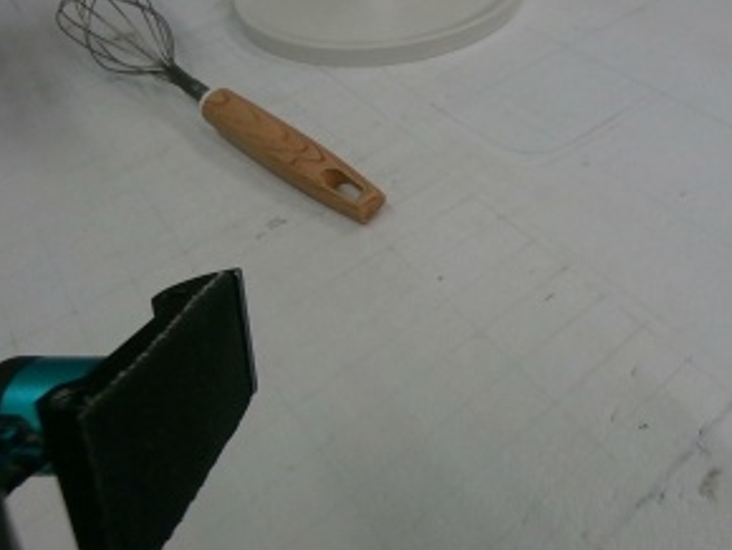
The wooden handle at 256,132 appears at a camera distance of 26.7cm.
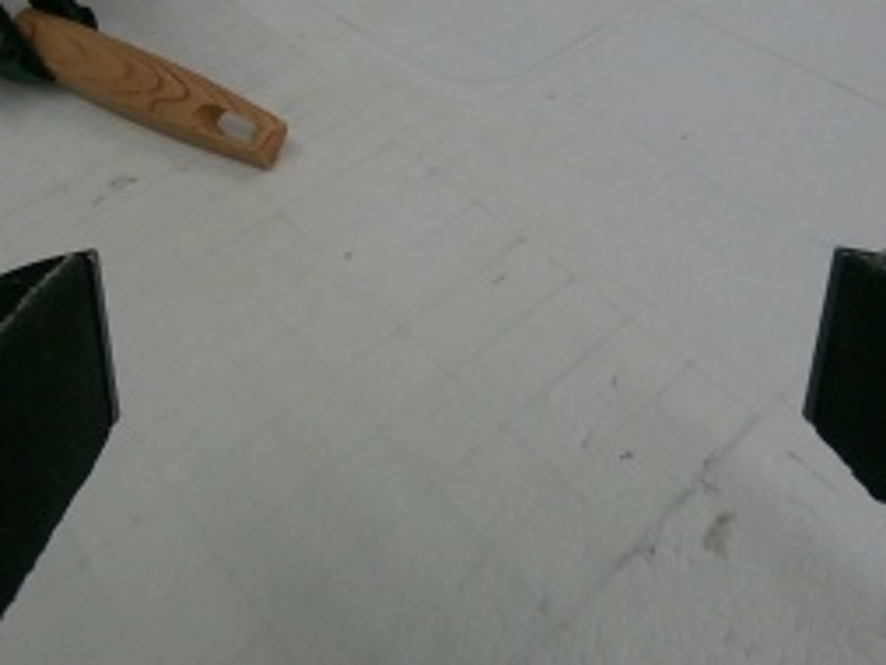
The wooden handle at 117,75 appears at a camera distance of 26.3cm.
